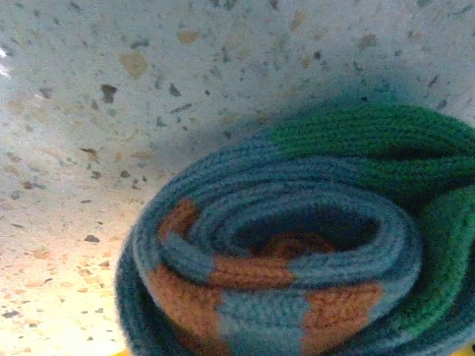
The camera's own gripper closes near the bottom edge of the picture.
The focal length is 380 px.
Compute the distance between the fingertips and the sock at pixel (316, 284). (Unit: m)
Answer:
0.042 m
